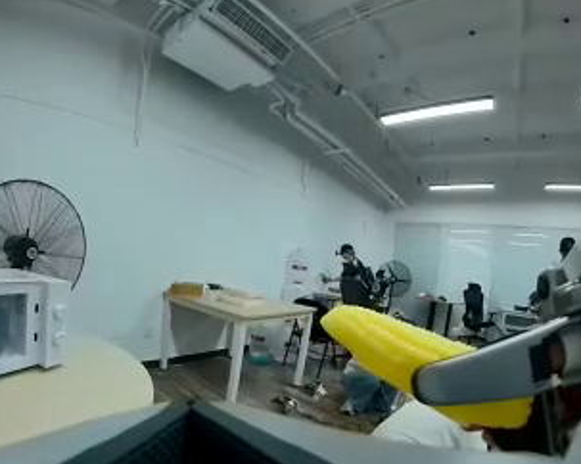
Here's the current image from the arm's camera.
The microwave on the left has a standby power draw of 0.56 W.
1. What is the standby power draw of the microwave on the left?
0.56 W
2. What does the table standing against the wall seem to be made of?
Light wood with white legs
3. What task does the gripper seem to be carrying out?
It seems to be picking up or moving an ear of corn.
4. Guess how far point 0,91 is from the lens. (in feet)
4.0 ft
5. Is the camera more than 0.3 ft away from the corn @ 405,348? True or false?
True
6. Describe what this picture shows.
A gripper holds a yellow ear of corn in a white-walled workroom with tables, fans, a microwave and people in the background.
